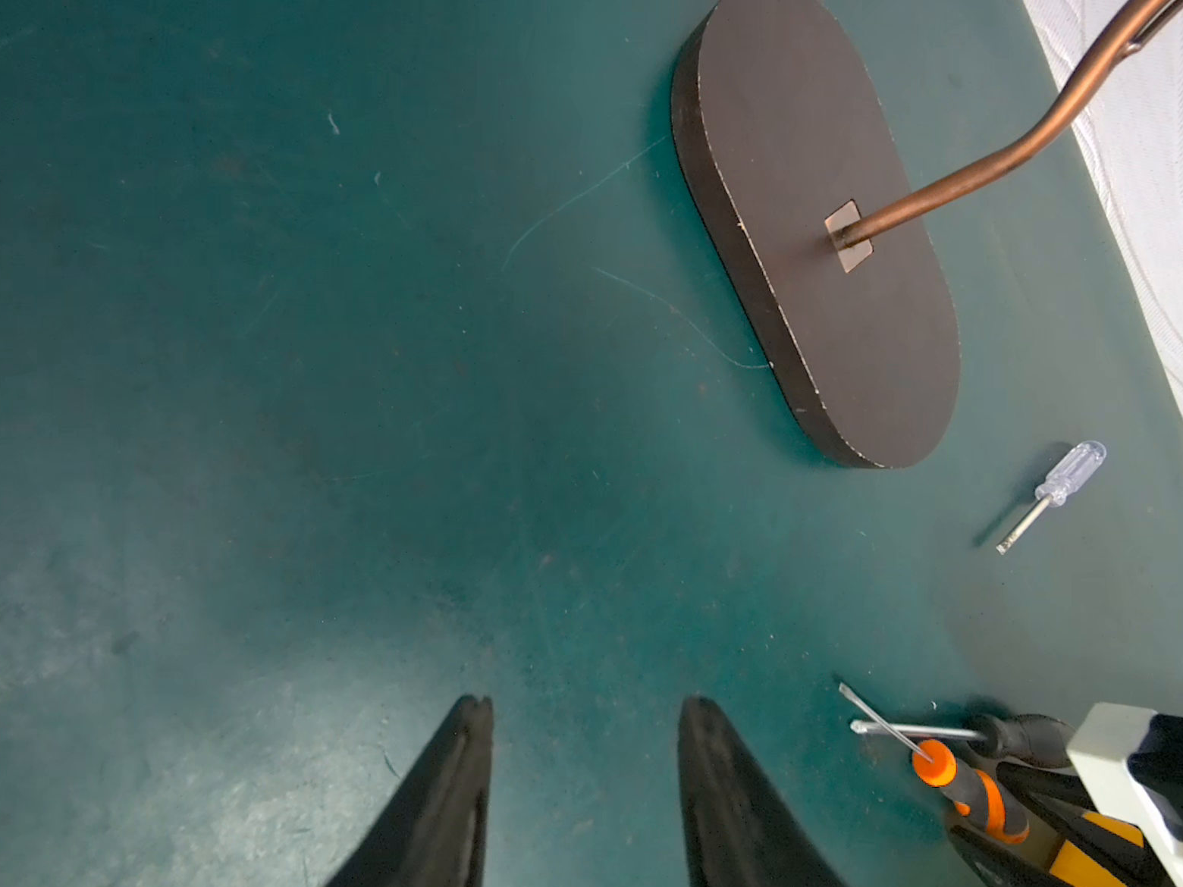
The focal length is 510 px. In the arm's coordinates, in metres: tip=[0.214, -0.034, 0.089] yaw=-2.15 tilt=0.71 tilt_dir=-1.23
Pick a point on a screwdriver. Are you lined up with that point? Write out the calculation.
Screwdriver: at (992, 810)
Going straight down, the gripper lands at: (473, 624)
Offset right in the image ~ 0.264 m
Offset up in the image ~ -0.114 m
Image right, in the arm's axes = (cos(yaw), sin(yaw)) = (cos(-2.15), sin(-2.15)) = (-0.547, -0.837)
Image up, in the arm's axes = (-sin(yaw), cos(yaw)) = (0.837, -0.547)
Move = offset right * image right + offset up * image up = 0.264 * (-0.547, -0.837) + (-0.114) * (0.837, -0.547) = (-0.240, -0.159) m
Goal = tip + move = (0.214, -0.034) + (-0.240, -0.159) = (-0.026, -0.193) m
Distance to move = sqrt((-0.240)**2 + (-0.159)**2) = 0.288 m
Lined up (within 0.02 m)? 0.288 >= 0.02, so no
